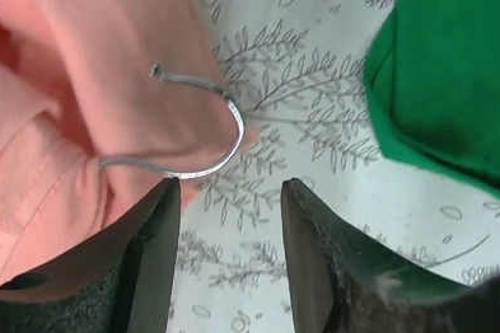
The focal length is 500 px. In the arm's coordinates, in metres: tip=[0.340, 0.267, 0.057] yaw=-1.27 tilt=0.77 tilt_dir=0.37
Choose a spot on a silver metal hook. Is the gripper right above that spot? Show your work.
Silver metal hook: pixel (120, 160)
Where the gripper would land: (241, 160)
Gap right in the picture ≈ -0.038 m
Gap up in the picture ≈ 0.006 m
Picture right, in the arm's axes = (cos(yaw), sin(yaw)) = (cos(-1.27), sin(-1.27)) = (0.296, -0.955)
Picture up, in the arm's axes = (-sin(yaw), cos(yaw)) = (0.955, 0.296)
Move = gap right × picture right + gap up × picture up = -0.038 × (0.296, -0.955) + 0.006 × (0.955, 0.296) = (-0.006, 0.038) m
New position = tip + move = (0.340, 0.267) + (-0.006, 0.038) = (0.334, 0.305) m
Length of the move = √((-0.006)² + 0.038²) = 0.038 m
Lined up (within 0.02 m)? 0.038 ≥ 0.02, so no
